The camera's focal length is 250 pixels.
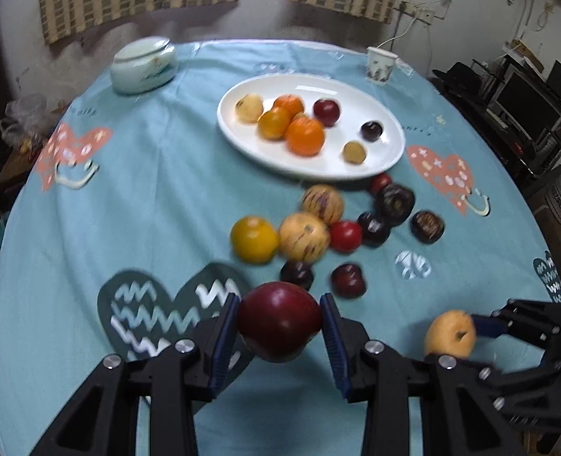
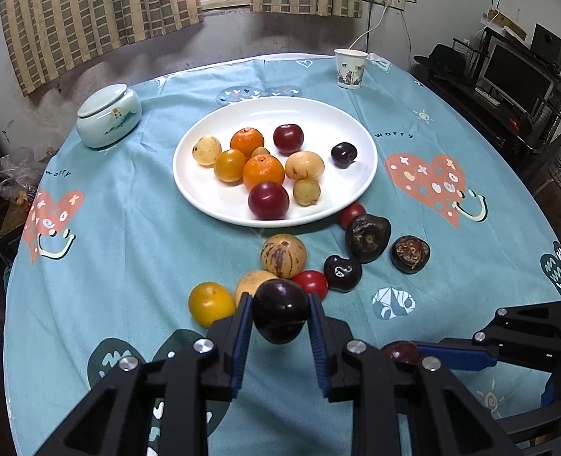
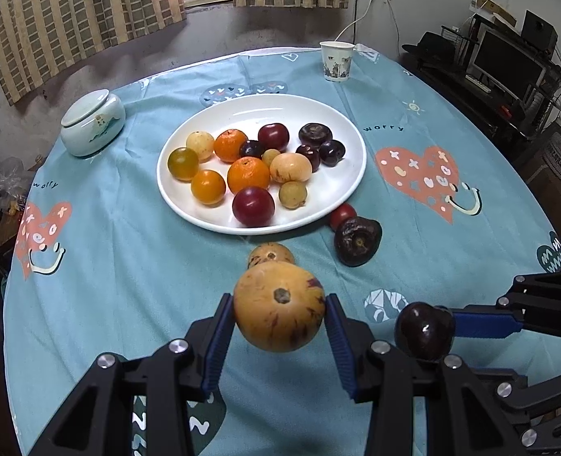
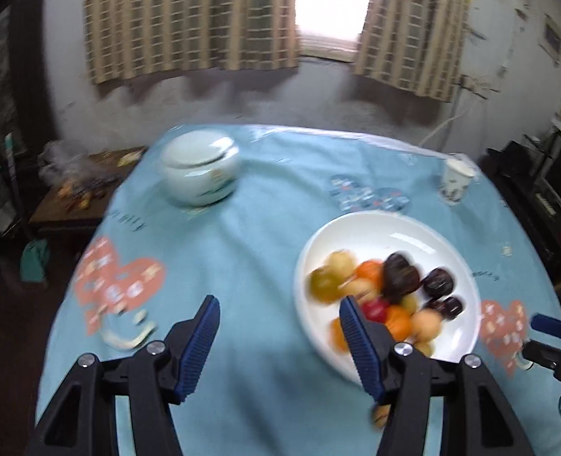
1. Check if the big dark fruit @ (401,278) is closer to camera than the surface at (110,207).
yes
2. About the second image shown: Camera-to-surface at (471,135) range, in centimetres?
37.4
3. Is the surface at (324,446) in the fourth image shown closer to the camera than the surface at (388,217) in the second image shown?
yes
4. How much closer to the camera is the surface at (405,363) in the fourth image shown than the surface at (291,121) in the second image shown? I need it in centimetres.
29.7
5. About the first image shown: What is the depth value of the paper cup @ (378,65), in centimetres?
43.9
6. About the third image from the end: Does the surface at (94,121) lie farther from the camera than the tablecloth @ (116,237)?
yes
